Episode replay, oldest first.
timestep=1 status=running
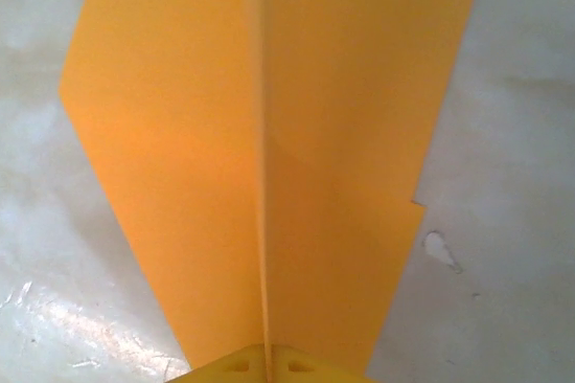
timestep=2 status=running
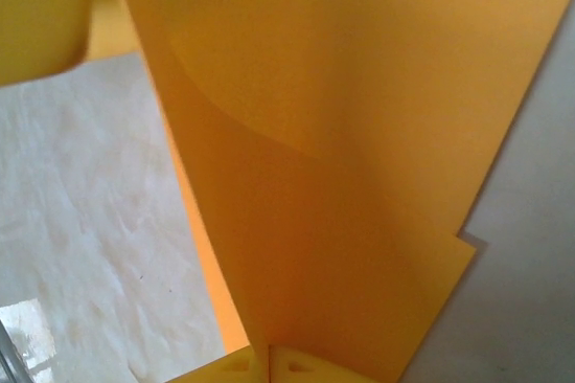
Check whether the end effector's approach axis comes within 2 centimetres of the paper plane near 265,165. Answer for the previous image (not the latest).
No
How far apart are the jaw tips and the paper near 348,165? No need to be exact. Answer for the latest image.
Approximately 5 centimetres
